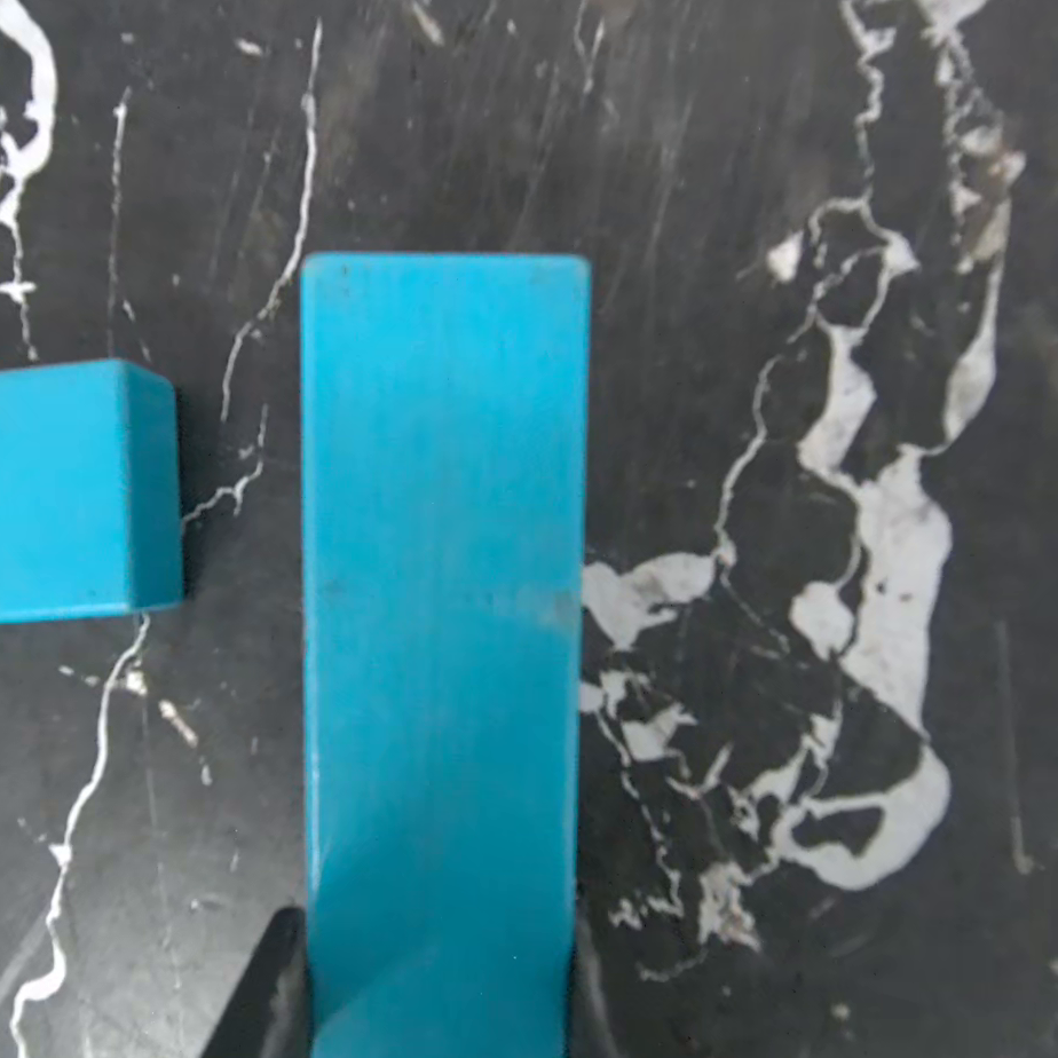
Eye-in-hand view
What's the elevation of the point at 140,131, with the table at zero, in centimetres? 0.0
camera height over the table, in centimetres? 10.1
